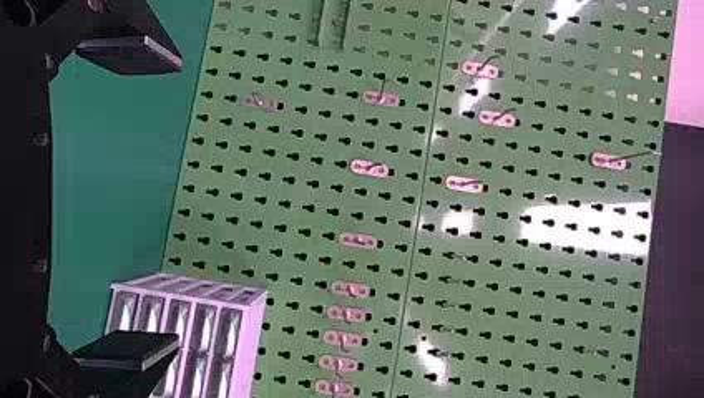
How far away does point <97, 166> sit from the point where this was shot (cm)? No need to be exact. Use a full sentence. The camera is separated from point <97, 166> by 49cm.
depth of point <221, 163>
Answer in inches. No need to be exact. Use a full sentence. Measured from the camera, point <221, 163> is 29in away.
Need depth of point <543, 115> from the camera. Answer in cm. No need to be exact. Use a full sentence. Measured from the camera, point <543, 115> is 76cm away.
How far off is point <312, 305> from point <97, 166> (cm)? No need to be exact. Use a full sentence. The 3D distance between point <97, 166> and point <312, 305> comes to 44cm.
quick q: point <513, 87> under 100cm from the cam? yep
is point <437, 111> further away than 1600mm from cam nope
